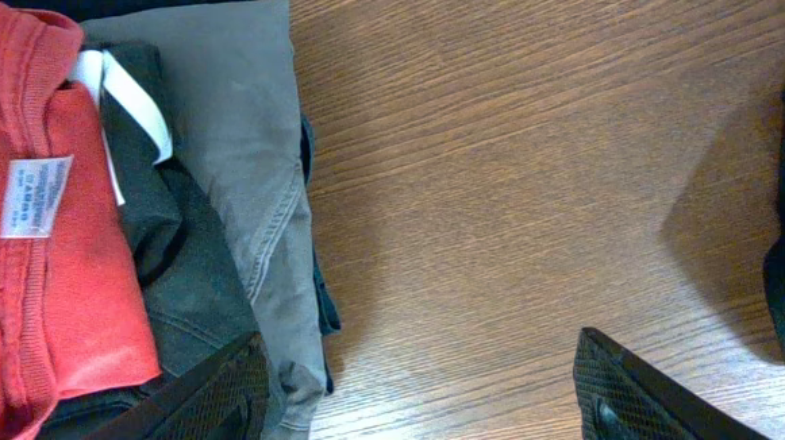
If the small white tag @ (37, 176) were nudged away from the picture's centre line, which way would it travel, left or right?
left

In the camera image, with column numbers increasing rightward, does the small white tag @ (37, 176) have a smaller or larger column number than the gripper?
smaller

